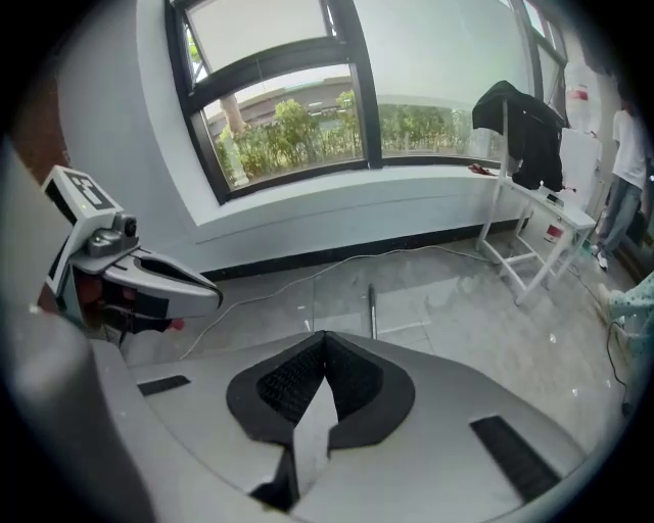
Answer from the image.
At what distance from the camera does the surface at column 317, row 174 appear (centimeters)?
Answer:
76.2
Need depth of the surface at column 275, row 314 from the camera. [centimeters]
Answer:
62.5
Is the distance from the camera to the surface at column 289, row 322 smaller than the distance from the camera to the surface at column 268, row 293?
Answer:
Yes
Between the surface at column 289, row 322 and the surface at column 464, row 236, how far is it (centimeters)?
Answer:
103.2
Which is at less depth: the surface at column 213, row 219 or the surface at column 461, row 299?
Answer:
surface at column 461, row 299
The surface at column 275, row 314 from the surface at column 461, row 299, distance (centimeters)?
Answer:
77.9
